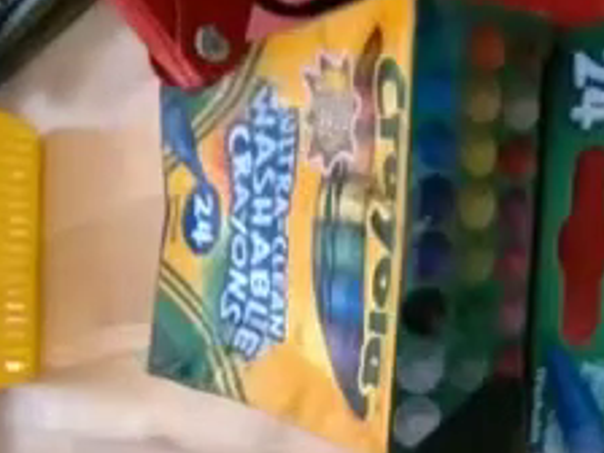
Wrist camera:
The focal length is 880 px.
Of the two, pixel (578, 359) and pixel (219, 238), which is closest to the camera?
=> Pixel (578, 359)
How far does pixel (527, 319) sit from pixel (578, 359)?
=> 0.4 inches
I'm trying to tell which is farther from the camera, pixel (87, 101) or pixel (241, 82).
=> Pixel (87, 101)
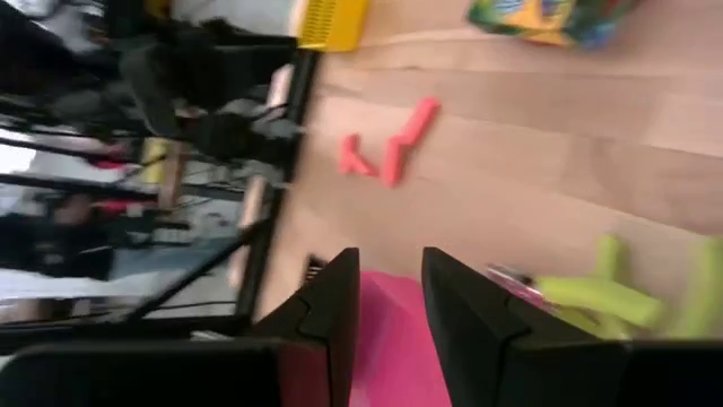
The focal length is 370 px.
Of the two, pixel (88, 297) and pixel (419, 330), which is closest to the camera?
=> Pixel (419, 330)
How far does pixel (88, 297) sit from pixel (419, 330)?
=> 83.9 inches
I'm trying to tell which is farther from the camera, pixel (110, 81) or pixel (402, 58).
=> Pixel (402, 58)
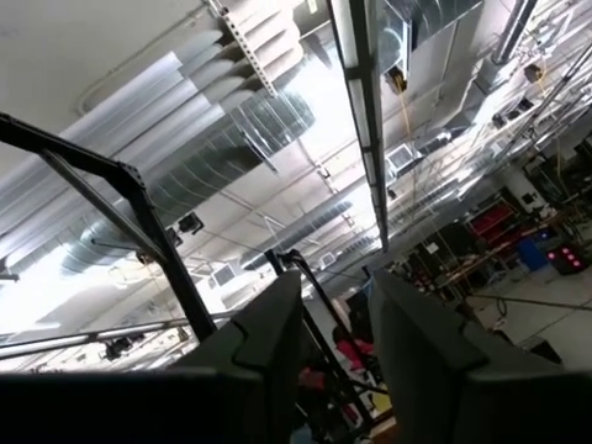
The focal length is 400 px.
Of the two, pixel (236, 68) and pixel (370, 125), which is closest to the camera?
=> Pixel (236, 68)
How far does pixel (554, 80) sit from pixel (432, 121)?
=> 68.5 inches
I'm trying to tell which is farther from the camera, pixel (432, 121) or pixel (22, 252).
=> Pixel (432, 121)
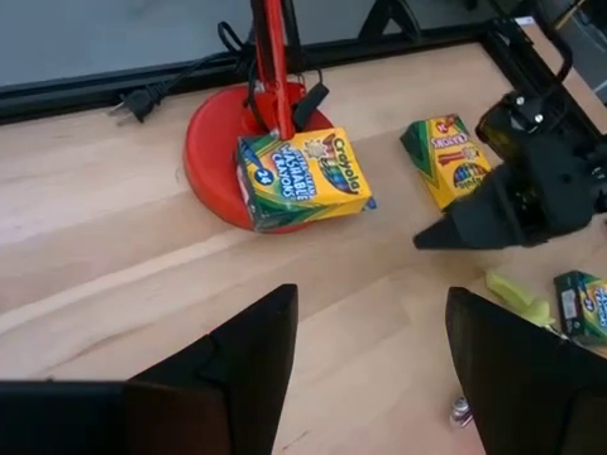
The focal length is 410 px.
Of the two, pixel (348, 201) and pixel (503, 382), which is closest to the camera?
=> Pixel (503, 382)
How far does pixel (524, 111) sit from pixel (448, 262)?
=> 6.6 inches
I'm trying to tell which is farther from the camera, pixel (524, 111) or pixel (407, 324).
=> Pixel (407, 324)
